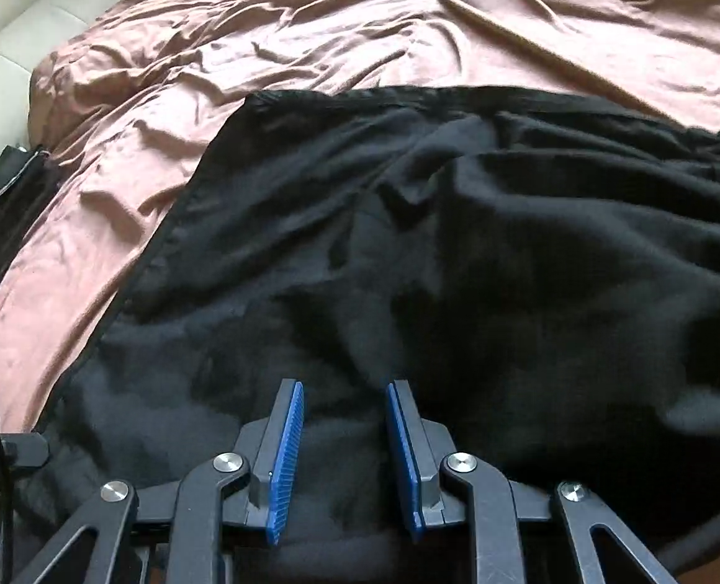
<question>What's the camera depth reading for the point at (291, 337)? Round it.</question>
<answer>Approximately 0.15 meters</answer>
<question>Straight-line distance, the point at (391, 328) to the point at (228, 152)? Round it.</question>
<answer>Approximately 0.16 meters</answer>
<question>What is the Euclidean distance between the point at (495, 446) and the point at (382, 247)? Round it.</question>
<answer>Approximately 0.09 meters</answer>
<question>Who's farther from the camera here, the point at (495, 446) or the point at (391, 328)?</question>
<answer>The point at (391, 328)</answer>
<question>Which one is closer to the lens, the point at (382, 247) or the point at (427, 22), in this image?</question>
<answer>The point at (382, 247)</answer>
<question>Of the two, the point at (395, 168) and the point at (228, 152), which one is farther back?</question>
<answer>The point at (228, 152)</answer>
